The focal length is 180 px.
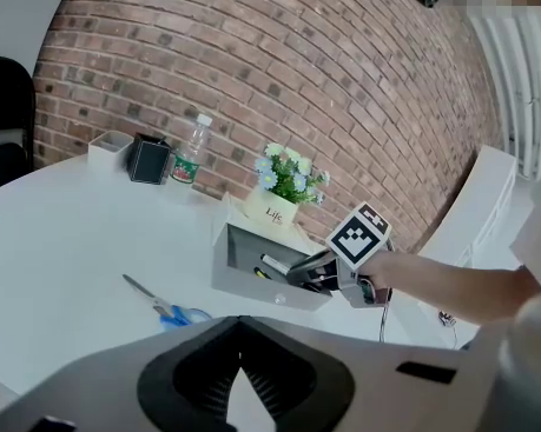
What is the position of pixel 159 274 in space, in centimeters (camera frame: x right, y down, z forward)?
(-16.2, 8.8, 22.2)

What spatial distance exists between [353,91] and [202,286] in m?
0.763

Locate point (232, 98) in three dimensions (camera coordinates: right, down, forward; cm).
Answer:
(-10.2, -36.2, 48.2)

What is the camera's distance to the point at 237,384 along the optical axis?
15.7 cm

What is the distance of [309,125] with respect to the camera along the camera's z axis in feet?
1.923

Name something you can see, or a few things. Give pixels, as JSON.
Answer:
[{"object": "white table", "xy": [31, 263]}]

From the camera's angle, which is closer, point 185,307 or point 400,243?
point 185,307

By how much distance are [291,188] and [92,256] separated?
0.383 m

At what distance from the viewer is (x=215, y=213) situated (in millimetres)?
500

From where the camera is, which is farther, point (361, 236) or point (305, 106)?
point (305, 106)

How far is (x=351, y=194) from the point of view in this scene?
30.35 inches

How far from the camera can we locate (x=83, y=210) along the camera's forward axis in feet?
0.695

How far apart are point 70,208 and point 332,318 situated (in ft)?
1.943

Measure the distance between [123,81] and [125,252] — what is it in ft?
1.759

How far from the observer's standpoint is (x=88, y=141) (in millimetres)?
382

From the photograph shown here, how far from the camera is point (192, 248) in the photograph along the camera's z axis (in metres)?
0.316

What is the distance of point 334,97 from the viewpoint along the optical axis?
22.06 inches

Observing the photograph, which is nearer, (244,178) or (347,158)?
(244,178)
